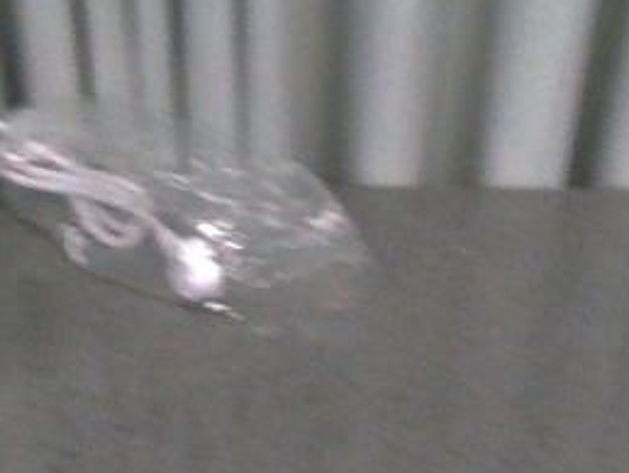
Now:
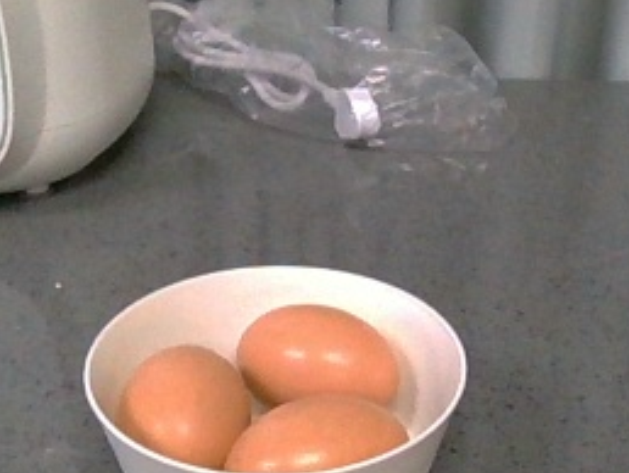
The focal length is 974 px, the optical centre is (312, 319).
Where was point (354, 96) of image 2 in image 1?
[192, 254]
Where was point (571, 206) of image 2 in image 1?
[436, 399]
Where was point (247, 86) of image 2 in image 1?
[74, 217]
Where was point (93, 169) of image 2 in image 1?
out of view
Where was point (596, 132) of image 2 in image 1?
[468, 272]
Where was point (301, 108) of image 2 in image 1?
[135, 250]
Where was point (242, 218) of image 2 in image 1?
[51, 434]
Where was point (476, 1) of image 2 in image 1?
[338, 99]
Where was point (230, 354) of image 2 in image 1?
out of view
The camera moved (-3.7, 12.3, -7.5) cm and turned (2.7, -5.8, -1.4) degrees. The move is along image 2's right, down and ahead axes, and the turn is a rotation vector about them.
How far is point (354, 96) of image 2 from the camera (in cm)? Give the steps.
In image 1: (192, 254)
Lens distortion: small
Corrected for the turn = (192, 254) rotated by (-2.7, 5.8, 1.4) degrees = (292, 299)
Disparity in y = 299 - 96 = 203 px
Pixels from centre = 299 - 319 = -20 px
Depth = (focal length · move down - pixels from centre · move ahead) / disparity = (974 · 12.3 - (-20) · (-7.5)) / 203 = (11980.2 - 150) / 203 = 11830.2 / 203 = 58.3 cm
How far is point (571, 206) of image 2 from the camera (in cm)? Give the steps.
In image 1: (436, 399)
Lens distortion: small
Corrected for the turn = (436, 399) rotated by (-2.7, 5.8, 1.4) degrees = (536, 452)
Disparity in y = 452 - 206 = 246 px
Pixels from centre = 452 - 319 = 133 px
Depth = (focal length · move down - pixels from centre · move ahead) / disparity = (974 · 12.3 - 133 · (-7.5)) / 246 = (11980.2 - (-997.5)) / 246 = 12977.7 / 246 = 52.8 cm
